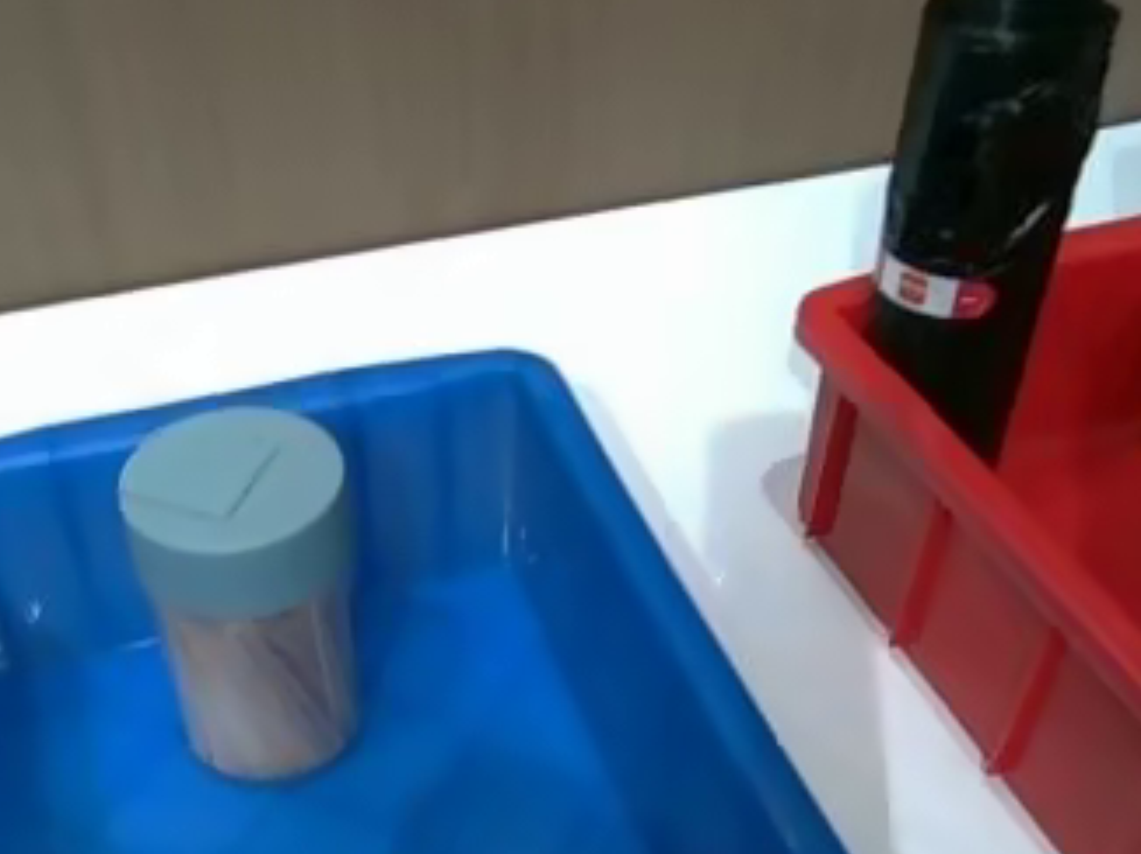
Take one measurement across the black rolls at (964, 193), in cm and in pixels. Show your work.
Real span ~ 4.1 cm
Edge pixels: (891, 178), (1066, 215)
Apparent span = sqrt((1066 - 891)**2 + (215 - 178)**2) = 179 px
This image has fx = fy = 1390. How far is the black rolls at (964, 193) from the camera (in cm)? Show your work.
Distance from the camera = focal length * real span / apparent span = 1390 * 4.1 / 179 = 31.8 cm
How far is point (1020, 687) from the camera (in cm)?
32.4
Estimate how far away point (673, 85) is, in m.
0.53
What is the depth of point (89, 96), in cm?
47.0
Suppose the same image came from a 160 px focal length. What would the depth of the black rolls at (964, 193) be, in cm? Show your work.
Distance from the camera = focal length * real span / apparent span = 160 * 4.1 / 179 = 3.7 cm
